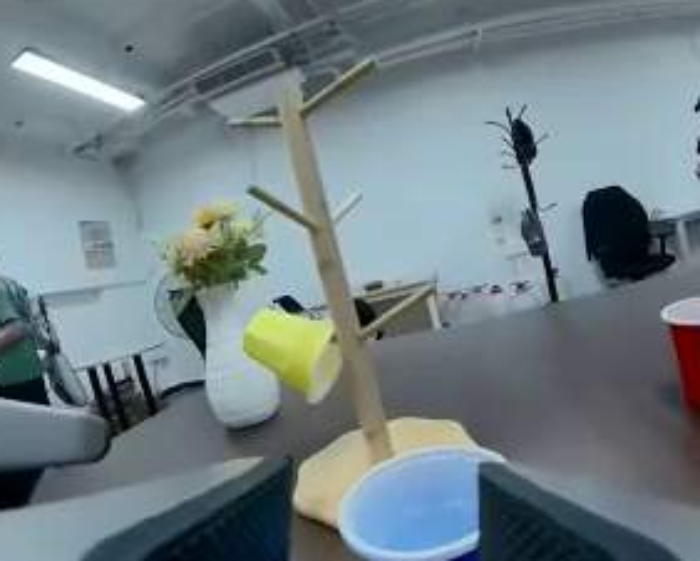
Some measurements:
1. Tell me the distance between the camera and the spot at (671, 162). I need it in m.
2.69 metres
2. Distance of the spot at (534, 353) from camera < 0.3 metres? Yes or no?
no
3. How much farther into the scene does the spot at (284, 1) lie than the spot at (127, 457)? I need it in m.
2.37 metres
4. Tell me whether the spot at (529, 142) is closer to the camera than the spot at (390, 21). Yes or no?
yes
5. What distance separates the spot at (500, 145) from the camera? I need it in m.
3.18 metres
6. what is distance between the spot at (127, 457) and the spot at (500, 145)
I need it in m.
3.53 metres
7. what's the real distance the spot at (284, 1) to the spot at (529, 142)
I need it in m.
2.46 metres
